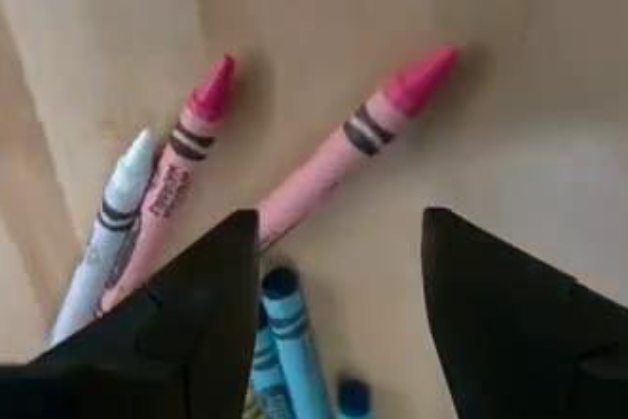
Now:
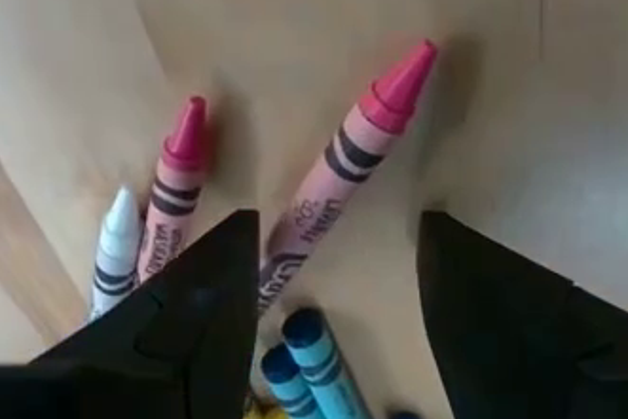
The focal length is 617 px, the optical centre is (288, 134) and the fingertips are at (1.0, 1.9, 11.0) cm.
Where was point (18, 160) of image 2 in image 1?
[49, 99]
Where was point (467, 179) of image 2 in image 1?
[459, 159]
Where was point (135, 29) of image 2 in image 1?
out of view
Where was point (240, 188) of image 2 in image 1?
[251, 144]
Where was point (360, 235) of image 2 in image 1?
[354, 202]
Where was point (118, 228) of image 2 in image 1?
[132, 166]
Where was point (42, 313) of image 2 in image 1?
[33, 246]
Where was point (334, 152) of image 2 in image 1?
[352, 125]
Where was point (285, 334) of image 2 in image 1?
[263, 286]
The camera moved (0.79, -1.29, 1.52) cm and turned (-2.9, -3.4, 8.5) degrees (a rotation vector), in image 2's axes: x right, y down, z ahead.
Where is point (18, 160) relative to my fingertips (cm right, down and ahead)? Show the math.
Match in image 1: (49, 99)
Lens distortion: small
Without the rotation = (49, 99) rotated by (2.9, 3.4, -8.5) degrees = (85, 101)
Parallax in x = 85 - 18 = 67 px
Pixels from centre = 85 - 288 = -203 px
Depth = (focal length × move right - pixels from centre × move ahead) / parallax = (617 × 0.79 - (-203) × 1.52) / 67 = (487.43 - (-308.56)) / 67 = 795.99 / 67 = 11.9 cm
Right of the camera = (x - centre x) × depth / focal length = (18 - 288) × 11.9 / 617 = -5.2 cm
Down from the camera = (y - centre y) × depth / focal length = (160 - 134) × 11.9 / 617 = 0.5 cm
Offset = (right, down, depth) - fingertips = (-5.2, 0.5, 11.9) - (1.0, 1.9, 11.0) = (-6.2, -1.4, 0.9) cm
Between the fingers? no
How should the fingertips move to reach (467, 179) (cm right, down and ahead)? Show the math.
Match in image 1: (459, 159)
Lens distortion: small
Without the rotation = (459, 159) rotated by (2.9, 3.4, -8.5) degrees = (499, 99)
Parallax in y = 99 - 179 = -80 px
Pixels from centre = 99 - 134 = -35 px
Depth = (focal length × move down - pixels from centre × move ahead) / parallax = (617 × (-1.29) - (-35) × 1.52) / (-80) = (-795.93 - (-53.2)) / (-80) = -742.73 / (-80) = 9.3 cm
Right of the camera = (x - centre x) × depth / focal length = (467 - 288) × 9.3 / 617 = 2.7 cm
Down from the camera = (y - centre y) × depth / focal length = (179 - 134) × 9.3 / 617 = 0.7 cm
Offset = (right, down, depth) - fingertips = (2.7, 0.7, 9.3) - (1.0, 1.9, 11.0) = (1.7, -1.2, -1.7) cm
Between the fingers? maybe
